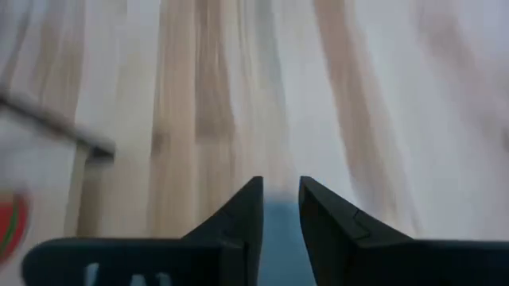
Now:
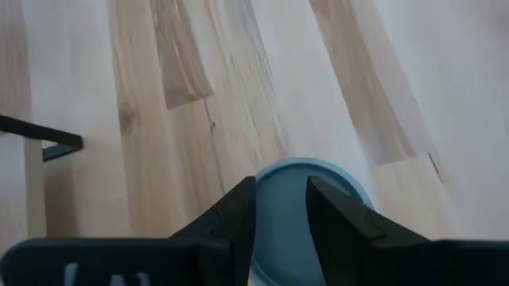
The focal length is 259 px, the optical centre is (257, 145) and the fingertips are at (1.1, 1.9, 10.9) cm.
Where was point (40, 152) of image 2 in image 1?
[83, 163]
